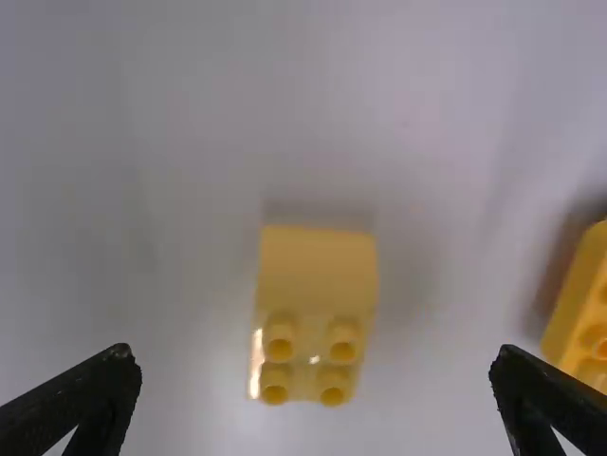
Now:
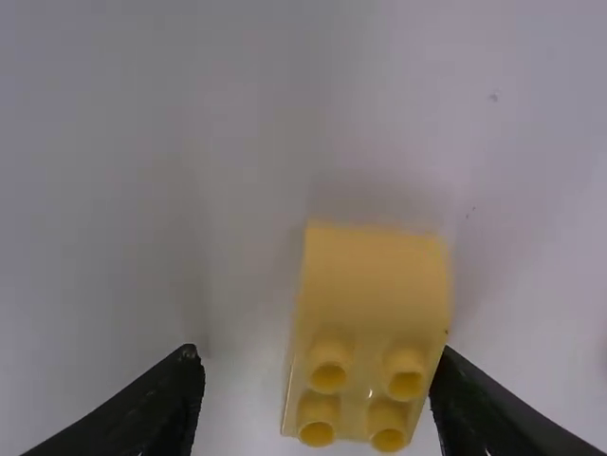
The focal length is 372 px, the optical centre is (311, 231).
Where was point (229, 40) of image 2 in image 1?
[198, 79]
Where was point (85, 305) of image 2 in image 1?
[82, 297]
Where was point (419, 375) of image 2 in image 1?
[353, 344]
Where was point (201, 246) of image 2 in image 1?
[181, 245]
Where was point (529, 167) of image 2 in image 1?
[446, 175]
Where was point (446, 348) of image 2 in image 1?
on the gripper
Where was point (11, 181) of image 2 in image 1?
[16, 196]
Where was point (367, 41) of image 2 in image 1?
[310, 79]
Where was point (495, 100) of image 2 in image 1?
[415, 123]
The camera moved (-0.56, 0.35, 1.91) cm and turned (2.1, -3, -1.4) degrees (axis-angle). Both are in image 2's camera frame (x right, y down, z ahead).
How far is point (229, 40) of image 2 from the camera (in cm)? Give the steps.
Match in image 1: (198, 79)
Lens distortion: small
Corrected for the turn = (198, 79) rotated by (-2.1, 3, 1.4) degrees = (224, 94)
Disparity in y = 94 − 40 = 54 px
Pixels from centre = 94 − 231 = -137 px
Depth = (focal length × move down − pixels from centre × move ahead) / disparity = (372 × 0.35 − (-137) × 1.91) / 54 = (130.2 − (-261.67)) / 54 = 391.87 / 54 = 7.3 cm
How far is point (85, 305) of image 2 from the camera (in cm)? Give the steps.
Match in image 1: (82, 297)
Lens distortion: small
Corrected for the turn = (82, 297) rotated by (-2.1, 3, 1.4) degrees = (105, 304)
Disparity in x = 105 − 85 = 20 px
Pixels from centre = 105 − 311 = -206 px
Depth = (focal length × move right − pixels from centre × move ahead) / disparity = (372 × (-0.56) − (-206) × 1.91) / 20 = (-208.32 − (-393.46)) / 20 = 185.14 / 20 = 9.3 cm
